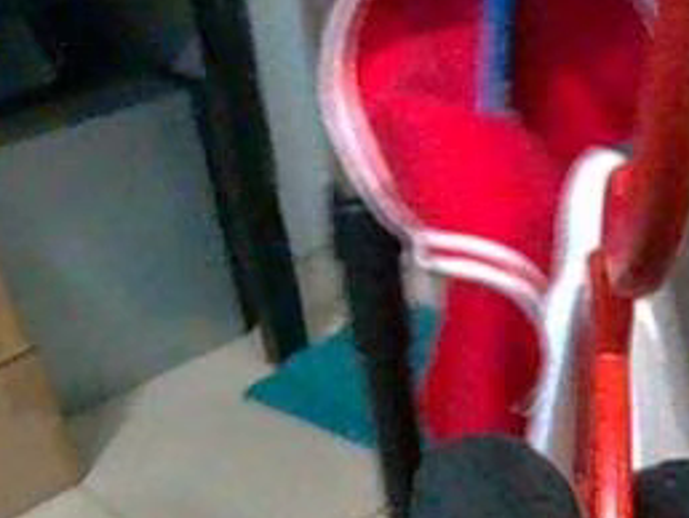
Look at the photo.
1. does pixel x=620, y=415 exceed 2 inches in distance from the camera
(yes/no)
yes
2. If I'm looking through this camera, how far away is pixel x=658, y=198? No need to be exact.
3 inches
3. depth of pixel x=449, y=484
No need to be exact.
3 inches
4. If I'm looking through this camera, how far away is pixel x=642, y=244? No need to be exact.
3 inches
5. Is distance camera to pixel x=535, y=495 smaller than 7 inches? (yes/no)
yes
